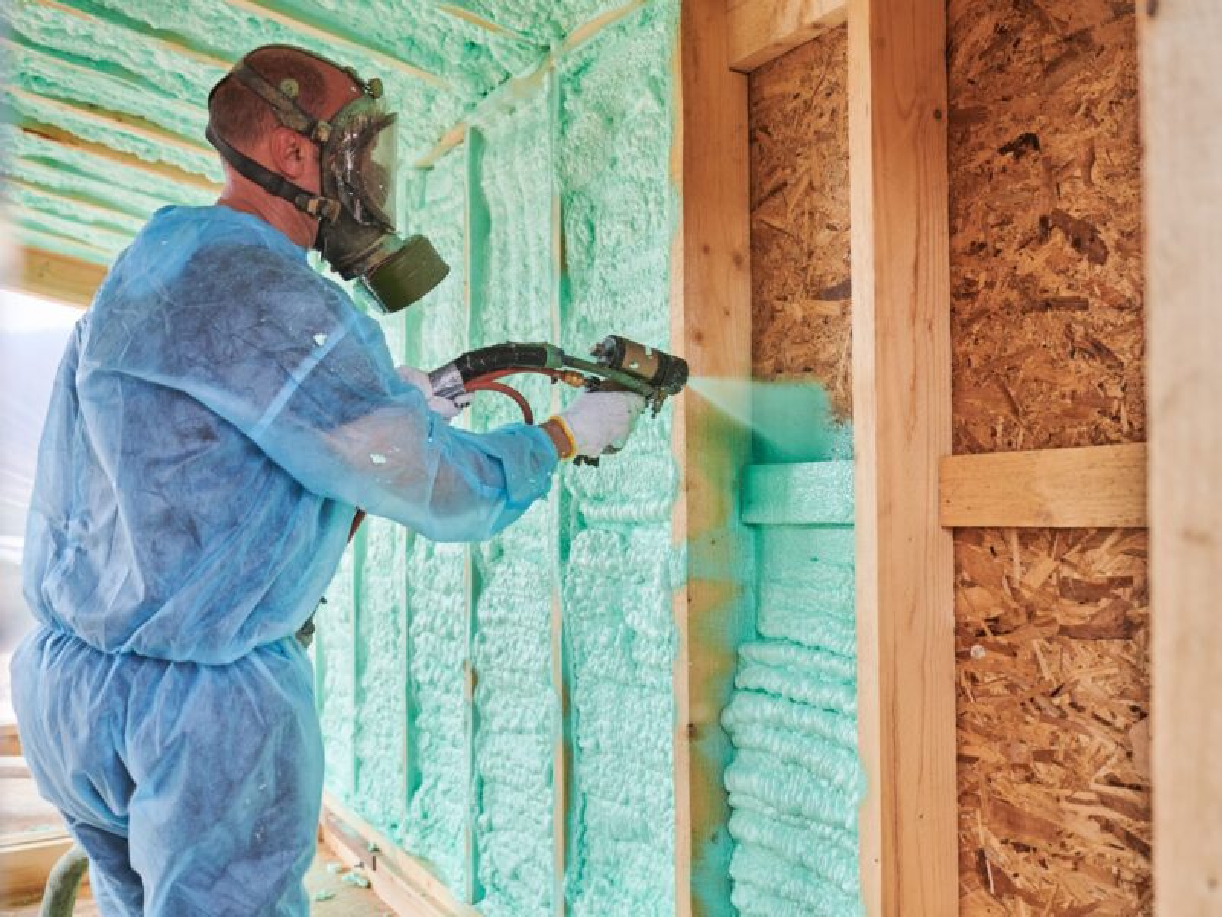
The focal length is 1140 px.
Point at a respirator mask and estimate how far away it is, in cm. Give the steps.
Pixel: (345, 188)
Edges: (248, 57), (419, 298)
Size in pixels = sqrt((419 - 248)^2 + (298 - 57)^2) = 296 px
True size ≈ 41.4 cm
Depth = focal length * true size / size in pixels = 1140 * 41.4 / 296 = 159.4 cm
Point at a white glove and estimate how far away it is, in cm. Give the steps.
Pixel: (602, 419)
Edges: (573, 434), (643, 399)
Size in pixels = sqrt((643 - 573)^2 + (434 - 399)^2) = 78 px
True size ≈ 11.1 cm
Depth = focal length * true size / size in pixels = 1140 * 11.1 / 78 = 162.2 cm
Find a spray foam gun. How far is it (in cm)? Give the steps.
Pixel: (562, 369)
Edges: (434, 393), (685, 359)
Size in pixels = sqrt((685 - 434)^2 + (393 - 359)^2) = 253 px
True size ≈ 35.6 cm
Depth = focal length * true size / size in pixels = 1140 * 35.6 / 253 = 160.4 cm
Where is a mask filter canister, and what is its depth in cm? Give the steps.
Pixel: (405, 272)
Edges: (375, 295), (436, 251)
Size in pixels = sqrt((436 - 375)^2 + (295 - 251)^2) = 75 px
True size ≈ 11.2 cm
Depth = focal length * true size / size in pixels = 1140 * 11.2 / 75 = 170.2 cm
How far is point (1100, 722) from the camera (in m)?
1.319
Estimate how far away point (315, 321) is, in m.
1.400
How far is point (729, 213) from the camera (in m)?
1.732
